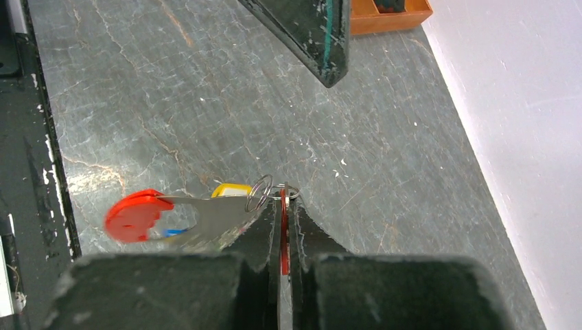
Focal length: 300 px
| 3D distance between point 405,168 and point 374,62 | 20.9 cm |
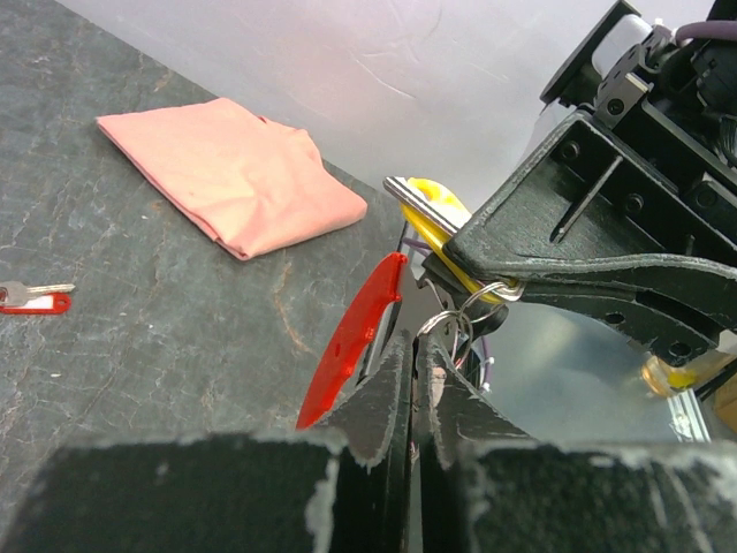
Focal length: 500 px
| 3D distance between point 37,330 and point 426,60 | 54.7 cm |
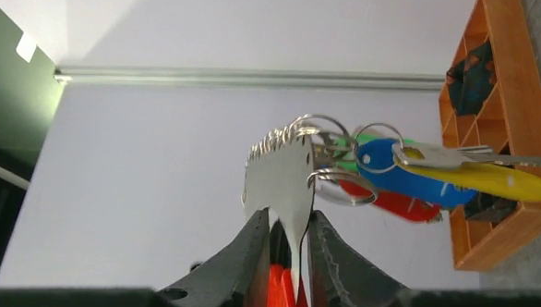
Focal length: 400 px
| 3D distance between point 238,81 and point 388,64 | 33.2 cm |
